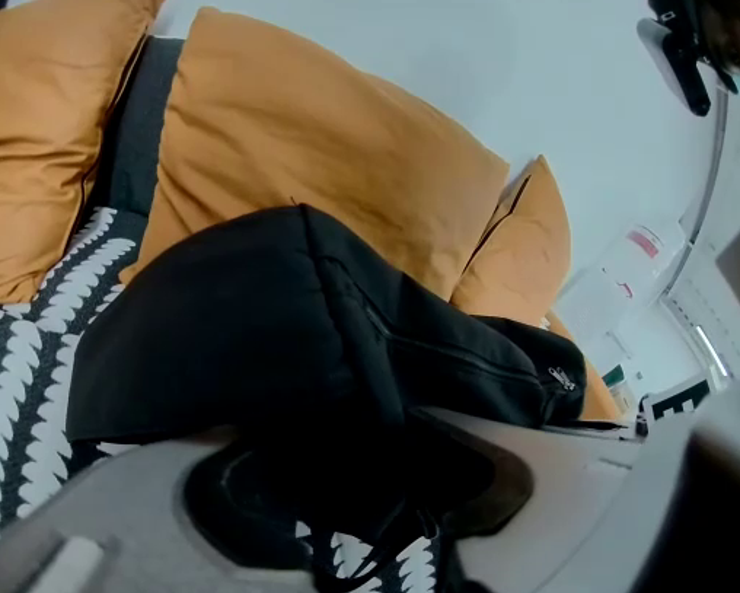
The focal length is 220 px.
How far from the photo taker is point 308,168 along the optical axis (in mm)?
194

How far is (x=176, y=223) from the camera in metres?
0.174

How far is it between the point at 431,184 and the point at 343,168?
11.1cm

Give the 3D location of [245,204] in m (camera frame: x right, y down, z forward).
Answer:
(-0.122, -0.092, 0.189)

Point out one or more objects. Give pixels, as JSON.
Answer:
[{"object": "bag", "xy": [242, 319]}, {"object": "backpack", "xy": [302, 328]}]

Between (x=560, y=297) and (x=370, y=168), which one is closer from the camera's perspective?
(x=370, y=168)

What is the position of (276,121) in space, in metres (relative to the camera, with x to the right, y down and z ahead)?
(-0.086, -0.167, 0.165)

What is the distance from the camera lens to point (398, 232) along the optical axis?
10.21 inches

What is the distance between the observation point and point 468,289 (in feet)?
1.472

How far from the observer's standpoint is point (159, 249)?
0.175 metres

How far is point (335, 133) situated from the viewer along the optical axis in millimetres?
186

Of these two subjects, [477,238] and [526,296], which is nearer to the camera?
[477,238]

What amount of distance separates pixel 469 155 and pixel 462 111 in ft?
0.708

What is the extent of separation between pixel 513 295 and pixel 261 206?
1.740 ft

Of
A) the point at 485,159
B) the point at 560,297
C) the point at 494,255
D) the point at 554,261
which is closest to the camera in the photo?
the point at 485,159

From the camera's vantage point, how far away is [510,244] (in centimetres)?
44.9

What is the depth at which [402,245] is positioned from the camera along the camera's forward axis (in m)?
0.271
